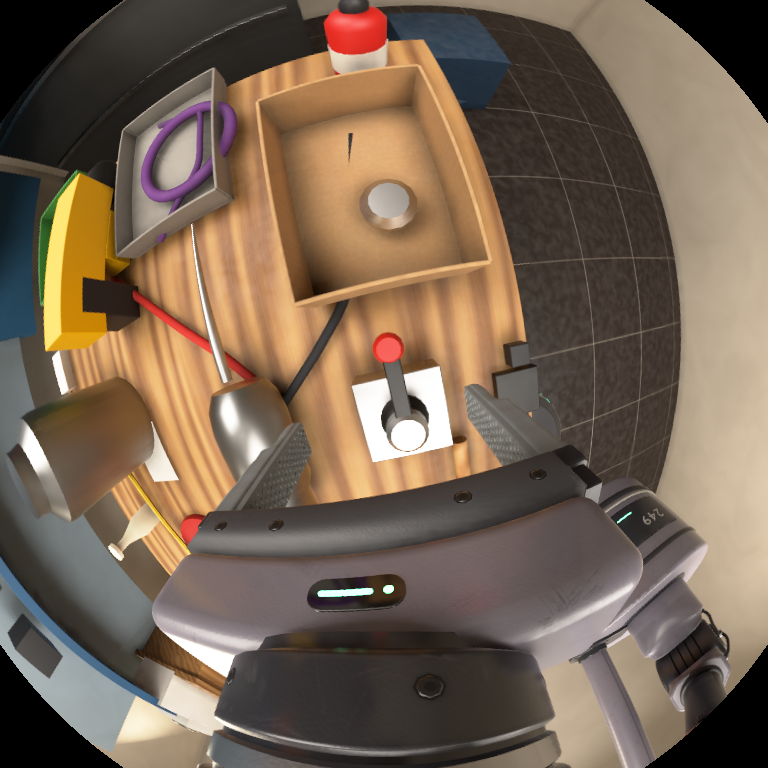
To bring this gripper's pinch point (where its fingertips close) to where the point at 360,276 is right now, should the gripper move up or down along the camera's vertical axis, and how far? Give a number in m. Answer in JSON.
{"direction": "up", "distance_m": 0.160}

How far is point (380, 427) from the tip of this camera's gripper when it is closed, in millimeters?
166

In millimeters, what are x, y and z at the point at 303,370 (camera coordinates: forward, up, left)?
(367, 18, 109)

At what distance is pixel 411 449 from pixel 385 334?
0.414 ft

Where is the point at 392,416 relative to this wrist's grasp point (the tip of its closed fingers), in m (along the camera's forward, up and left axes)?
(0.118, -0.010, -0.009)

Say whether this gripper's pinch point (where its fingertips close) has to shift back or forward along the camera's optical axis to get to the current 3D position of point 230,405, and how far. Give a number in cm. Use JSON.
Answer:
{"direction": "forward", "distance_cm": 10.6}

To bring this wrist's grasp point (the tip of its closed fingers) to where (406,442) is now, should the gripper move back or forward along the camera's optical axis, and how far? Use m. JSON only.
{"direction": "forward", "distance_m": 0.112}

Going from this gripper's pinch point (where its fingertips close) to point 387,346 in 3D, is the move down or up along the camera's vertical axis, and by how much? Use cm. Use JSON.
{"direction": "up", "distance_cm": 6.1}

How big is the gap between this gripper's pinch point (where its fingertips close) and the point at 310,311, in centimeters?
23.6

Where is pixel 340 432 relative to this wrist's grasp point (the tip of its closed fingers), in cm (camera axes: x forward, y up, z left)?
(22.2, -4.7, 6.5)

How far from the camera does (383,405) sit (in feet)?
1.115

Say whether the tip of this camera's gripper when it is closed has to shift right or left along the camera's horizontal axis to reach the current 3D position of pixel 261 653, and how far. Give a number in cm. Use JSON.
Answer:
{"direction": "left", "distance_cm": 1.9}

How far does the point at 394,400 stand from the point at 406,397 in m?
0.013

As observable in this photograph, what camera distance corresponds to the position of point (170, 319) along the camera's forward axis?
13.51 inches

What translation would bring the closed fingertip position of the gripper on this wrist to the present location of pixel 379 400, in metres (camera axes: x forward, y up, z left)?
(0.154, 0.005, 0.006)

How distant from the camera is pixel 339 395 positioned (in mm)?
391

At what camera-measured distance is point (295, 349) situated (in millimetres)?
373

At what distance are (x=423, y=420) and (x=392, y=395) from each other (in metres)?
0.044

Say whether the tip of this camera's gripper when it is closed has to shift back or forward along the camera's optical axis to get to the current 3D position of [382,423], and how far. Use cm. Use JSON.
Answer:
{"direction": "forward", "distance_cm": 15.0}

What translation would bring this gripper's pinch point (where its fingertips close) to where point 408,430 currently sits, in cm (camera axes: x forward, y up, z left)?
(10.8, -2.4, -2.5)
